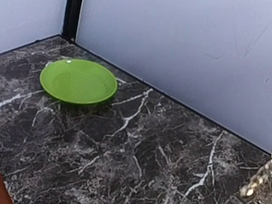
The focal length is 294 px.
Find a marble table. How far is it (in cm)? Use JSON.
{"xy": [153, 145], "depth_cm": 48.4}
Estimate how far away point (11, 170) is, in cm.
35.9
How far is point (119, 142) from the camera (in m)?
0.47
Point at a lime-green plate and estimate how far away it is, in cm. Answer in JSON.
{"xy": [78, 81], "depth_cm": 56.2}
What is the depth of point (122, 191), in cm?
39.1
